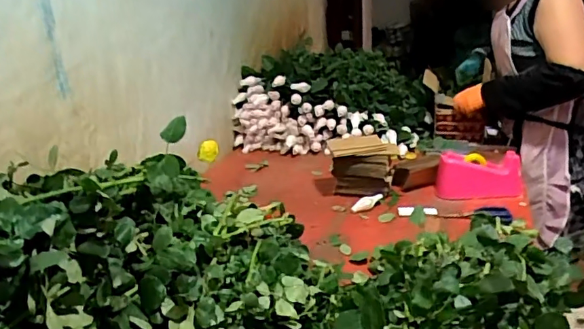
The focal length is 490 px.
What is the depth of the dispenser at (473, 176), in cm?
129.2
